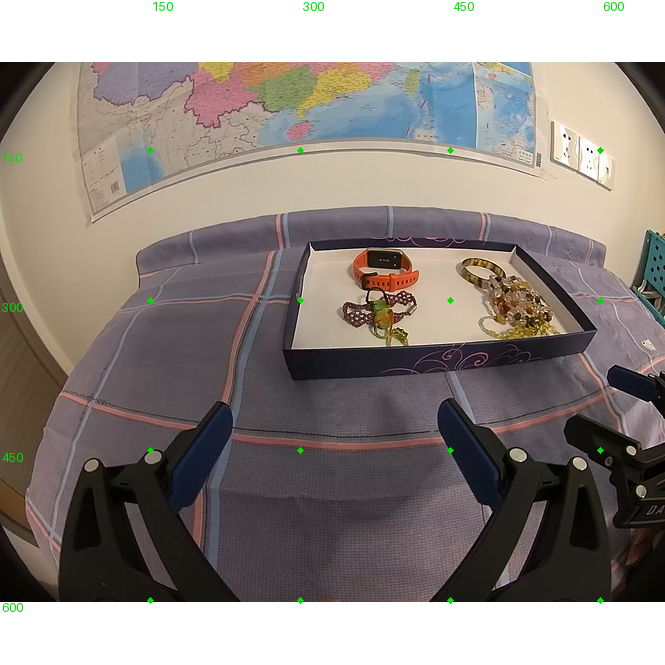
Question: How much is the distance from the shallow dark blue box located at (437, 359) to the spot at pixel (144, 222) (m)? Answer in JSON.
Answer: {"estimate_m": 0.536}

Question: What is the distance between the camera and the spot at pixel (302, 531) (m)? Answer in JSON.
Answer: {"estimate_m": 0.104}

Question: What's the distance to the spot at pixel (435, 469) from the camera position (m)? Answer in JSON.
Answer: {"estimate_m": 0.125}

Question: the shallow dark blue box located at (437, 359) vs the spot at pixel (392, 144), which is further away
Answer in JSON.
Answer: {"estimate": "spot at pixel (392, 144)"}

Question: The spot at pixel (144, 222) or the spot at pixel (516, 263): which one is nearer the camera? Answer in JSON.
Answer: {"estimate": "spot at pixel (516, 263)"}

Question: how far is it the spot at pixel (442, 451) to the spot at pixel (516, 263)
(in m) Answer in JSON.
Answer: {"estimate_m": 0.297}

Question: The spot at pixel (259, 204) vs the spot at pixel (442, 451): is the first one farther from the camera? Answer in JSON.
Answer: {"estimate": true}

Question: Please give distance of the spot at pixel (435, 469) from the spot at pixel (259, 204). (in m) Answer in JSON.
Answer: {"estimate_m": 0.412}

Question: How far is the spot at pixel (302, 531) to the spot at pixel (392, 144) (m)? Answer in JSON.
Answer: {"estimate_m": 0.441}

